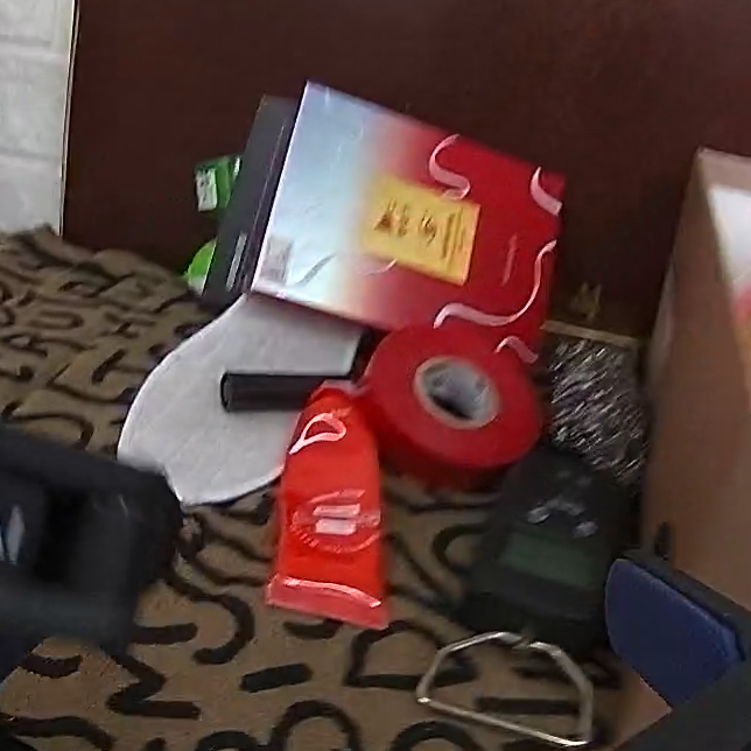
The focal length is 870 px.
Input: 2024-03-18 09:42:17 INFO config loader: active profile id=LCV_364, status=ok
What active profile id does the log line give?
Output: The active profile id is LCV_364.
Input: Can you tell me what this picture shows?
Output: Several household items, including a roll of red tape, a red tube, a colourful box and a dark device with a small screen and a metal hook, are gathered on a brown cloth with black markings.
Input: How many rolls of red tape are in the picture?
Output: There is one roll of red tape.
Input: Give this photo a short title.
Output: Assorted items on a patterned cloth
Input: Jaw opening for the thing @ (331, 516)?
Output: 0.036 m.
